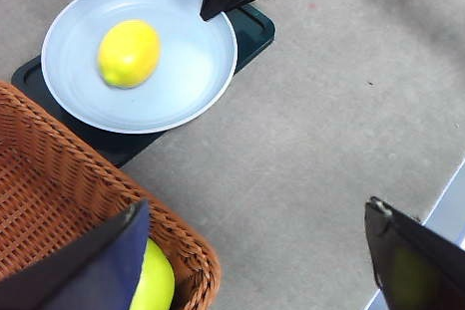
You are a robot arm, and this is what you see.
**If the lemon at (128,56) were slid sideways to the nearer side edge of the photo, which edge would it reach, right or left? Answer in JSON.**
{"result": "left"}

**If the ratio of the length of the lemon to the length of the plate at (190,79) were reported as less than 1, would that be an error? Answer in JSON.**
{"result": "no"}

